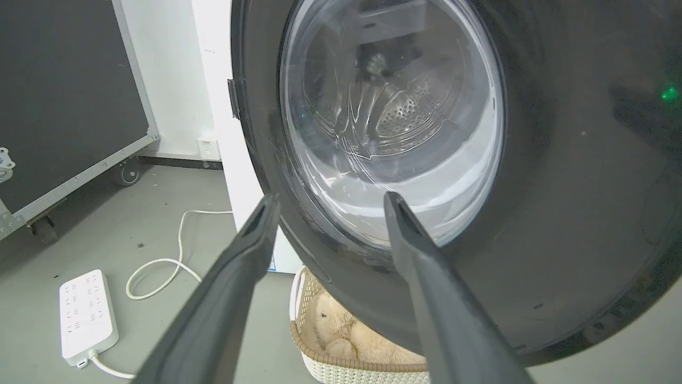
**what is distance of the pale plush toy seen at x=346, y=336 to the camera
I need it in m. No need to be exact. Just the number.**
0.47

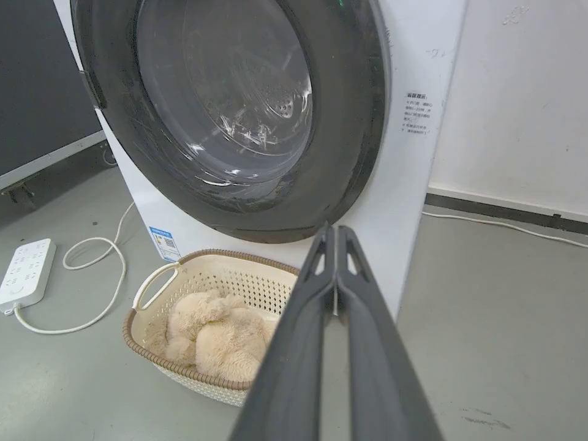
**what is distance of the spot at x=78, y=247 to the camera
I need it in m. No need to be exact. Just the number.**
0.95

